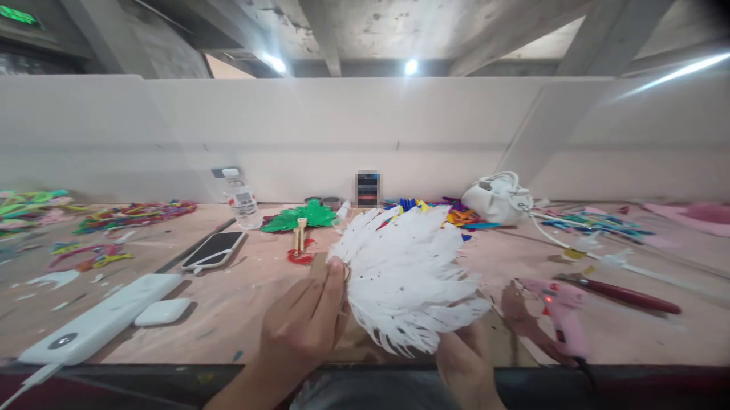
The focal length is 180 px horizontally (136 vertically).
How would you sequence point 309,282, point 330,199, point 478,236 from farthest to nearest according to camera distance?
point 330,199, point 478,236, point 309,282

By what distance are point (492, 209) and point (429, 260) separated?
20.82 inches

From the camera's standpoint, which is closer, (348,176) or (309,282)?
(309,282)

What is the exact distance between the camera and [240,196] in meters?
0.475

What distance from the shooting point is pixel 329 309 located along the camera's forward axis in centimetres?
16.8

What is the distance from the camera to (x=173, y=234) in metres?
0.523

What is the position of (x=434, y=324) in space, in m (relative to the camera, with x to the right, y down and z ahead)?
(0.057, 0.116, 0.136)

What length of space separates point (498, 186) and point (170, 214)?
3.579 feet

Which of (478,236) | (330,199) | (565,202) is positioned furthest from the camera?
(565,202)

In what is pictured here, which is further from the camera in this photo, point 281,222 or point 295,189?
point 295,189

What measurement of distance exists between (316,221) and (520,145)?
2.397 feet

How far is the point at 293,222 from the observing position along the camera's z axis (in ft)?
1.786

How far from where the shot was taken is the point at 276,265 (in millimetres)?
398

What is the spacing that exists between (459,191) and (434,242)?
0.707 metres

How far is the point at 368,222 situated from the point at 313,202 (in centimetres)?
45.1

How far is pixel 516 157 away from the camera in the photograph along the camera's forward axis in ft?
2.028

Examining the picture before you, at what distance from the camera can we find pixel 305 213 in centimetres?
58.2

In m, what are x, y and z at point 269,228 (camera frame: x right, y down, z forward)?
(-0.263, 0.082, 0.533)

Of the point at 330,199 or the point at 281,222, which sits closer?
the point at 281,222

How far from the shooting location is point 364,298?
17.2 cm

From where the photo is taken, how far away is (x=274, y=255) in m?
0.429

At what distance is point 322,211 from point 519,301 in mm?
526

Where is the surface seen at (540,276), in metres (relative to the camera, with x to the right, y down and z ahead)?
(0.367, 0.186, 0.368)
